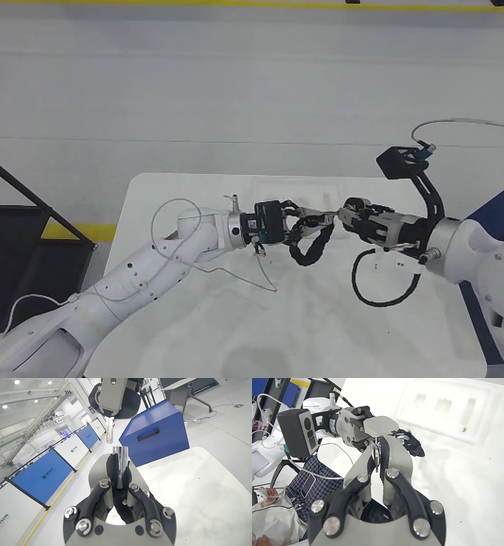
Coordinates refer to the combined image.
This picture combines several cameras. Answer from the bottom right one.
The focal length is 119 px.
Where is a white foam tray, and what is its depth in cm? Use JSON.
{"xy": [445, 405], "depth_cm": 43.4}
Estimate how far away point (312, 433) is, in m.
0.189
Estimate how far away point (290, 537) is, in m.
0.661
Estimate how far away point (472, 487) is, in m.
0.389
